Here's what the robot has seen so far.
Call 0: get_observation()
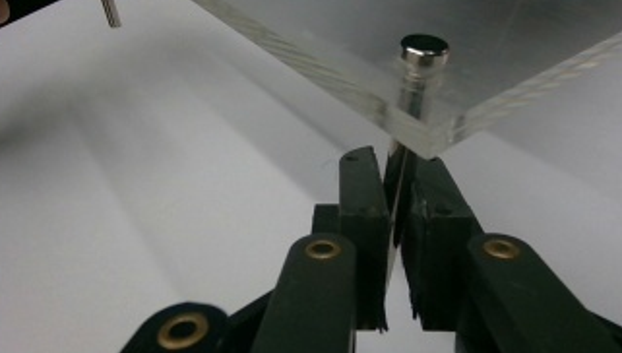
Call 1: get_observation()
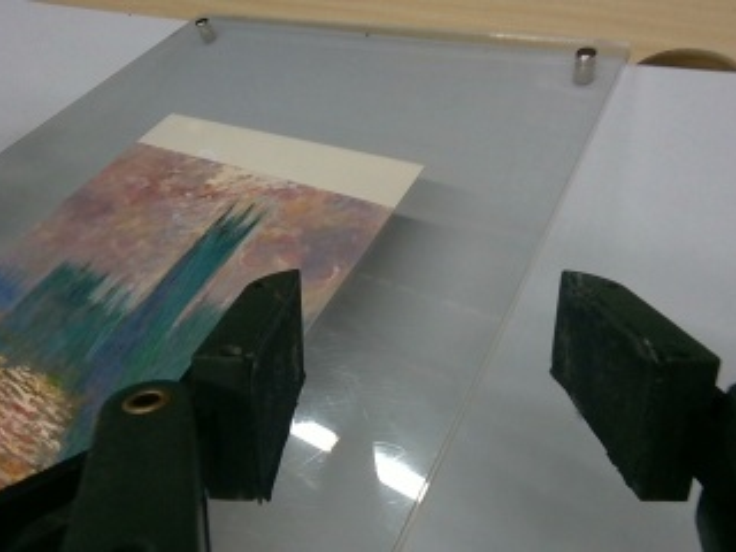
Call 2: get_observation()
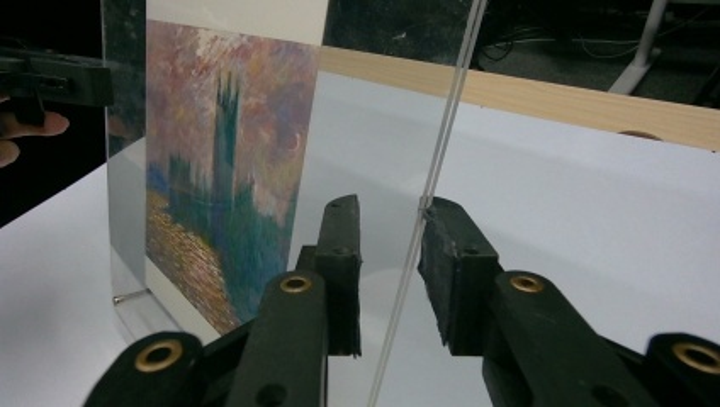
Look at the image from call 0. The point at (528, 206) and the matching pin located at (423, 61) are 112 mm apart.
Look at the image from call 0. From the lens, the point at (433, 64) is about 75 mm away.
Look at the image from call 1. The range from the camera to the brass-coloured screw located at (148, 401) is 67 mm.
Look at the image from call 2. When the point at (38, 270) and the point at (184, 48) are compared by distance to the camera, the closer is the point at (184, 48).
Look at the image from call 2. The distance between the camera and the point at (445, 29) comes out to 76 mm.
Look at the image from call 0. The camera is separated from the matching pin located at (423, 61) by 75 mm.
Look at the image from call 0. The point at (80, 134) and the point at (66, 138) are 10 mm apart.
